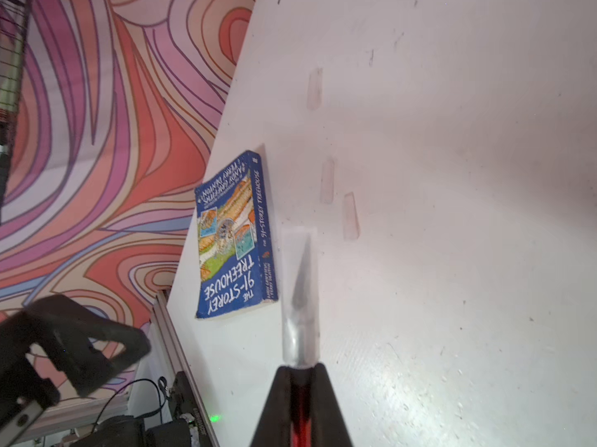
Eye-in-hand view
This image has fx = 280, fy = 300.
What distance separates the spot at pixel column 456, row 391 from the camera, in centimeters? 19.0 centimeters
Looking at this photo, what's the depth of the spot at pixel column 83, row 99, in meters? 0.454 meters
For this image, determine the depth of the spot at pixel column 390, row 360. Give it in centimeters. 22.7 centimeters
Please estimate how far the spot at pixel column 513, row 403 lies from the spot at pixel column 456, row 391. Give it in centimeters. 3.3 centimeters
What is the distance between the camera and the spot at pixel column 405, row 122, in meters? 0.244 meters
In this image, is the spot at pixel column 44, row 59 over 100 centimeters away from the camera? no
